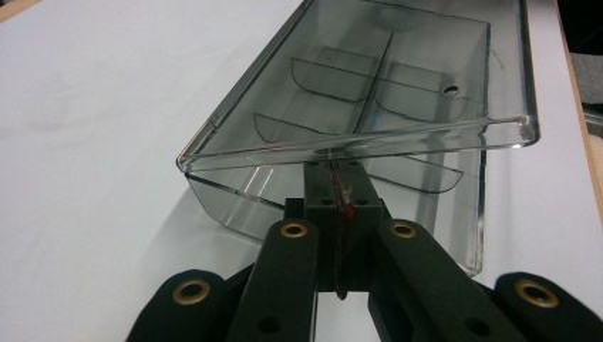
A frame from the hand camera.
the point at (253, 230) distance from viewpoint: 6 in
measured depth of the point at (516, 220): 7 in
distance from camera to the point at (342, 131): 8 in
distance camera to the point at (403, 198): 7 in
